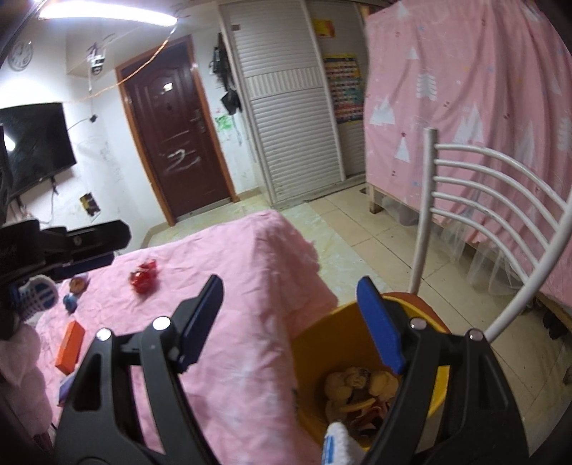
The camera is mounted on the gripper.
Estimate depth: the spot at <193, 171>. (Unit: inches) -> 88.0 inches
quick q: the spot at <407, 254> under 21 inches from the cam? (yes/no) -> No
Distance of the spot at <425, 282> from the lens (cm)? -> 99.7 centimetres
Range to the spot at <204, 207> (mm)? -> 2458 millimetres
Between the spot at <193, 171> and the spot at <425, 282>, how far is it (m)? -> 2.371 metres
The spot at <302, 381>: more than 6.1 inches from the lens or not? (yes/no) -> Yes
